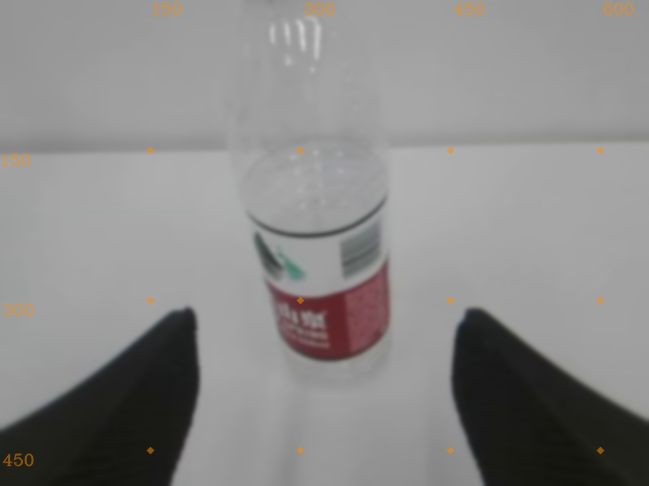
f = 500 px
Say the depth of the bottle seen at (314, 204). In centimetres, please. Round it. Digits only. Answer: 19
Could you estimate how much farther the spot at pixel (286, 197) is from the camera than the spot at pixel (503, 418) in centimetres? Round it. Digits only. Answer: 10
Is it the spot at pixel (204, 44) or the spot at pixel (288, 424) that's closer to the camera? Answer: spot at pixel (288, 424)
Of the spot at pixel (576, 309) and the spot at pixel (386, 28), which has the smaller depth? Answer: spot at pixel (576, 309)
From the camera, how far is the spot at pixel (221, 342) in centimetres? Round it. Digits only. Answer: 31
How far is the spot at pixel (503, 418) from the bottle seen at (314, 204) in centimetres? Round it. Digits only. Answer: 11
